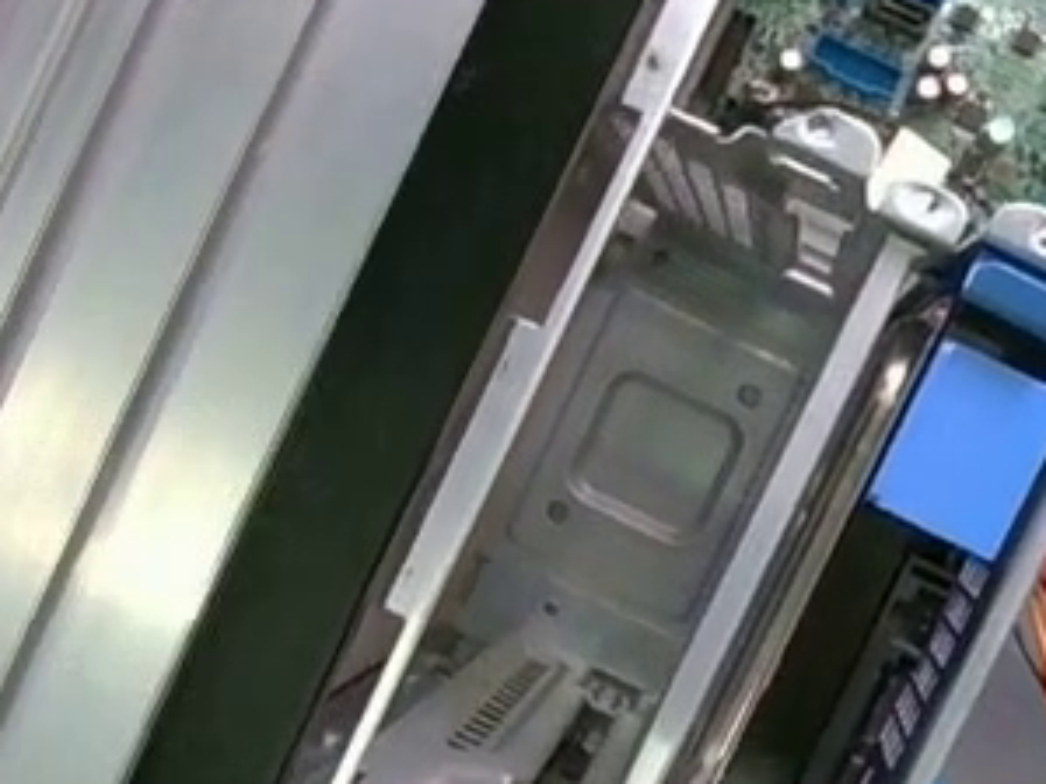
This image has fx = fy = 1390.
Side to side, the width of the blue plastic latch located at x=963, y=460 is about 22 mm.
Along the camera's viewing axis, the blue plastic latch located at x=963, y=460 is 197 mm out.
